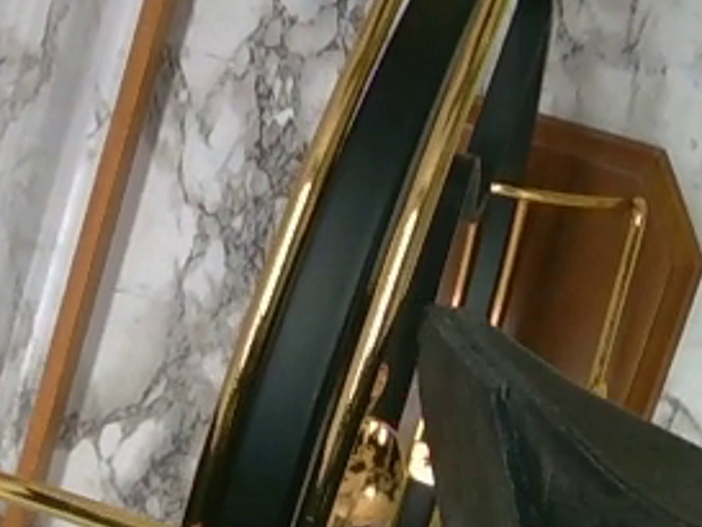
how far the spot at column 664, row 8 from the spot at column 343, row 186
A: 50.9 cm
B: 29.1 cm
Answer:
B: 29.1 cm
In this picture, how far from the camera is the spot at column 237, row 37?
A: 42.5 cm
B: 20.5 cm
Answer:
A: 42.5 cm
How far is the spot at column 196, row 83 from me, looking through this camera?
A: 43.1 cm
B: 88.4 cm
C: 21.0 cm
D: 181.5 cm
Answer:
A: 43.1 cm
Give the range difference of the spot at column 117, row 500 relative to the spot at column 446, row 137.
A: 20.8 cm
B: 31.3 cm
Answer:
B: 31.3 cm
Is the separation between the spot at column 554, row 150 and the camera under 20 cm?
A: Yes
B: No
Answer:
B: No
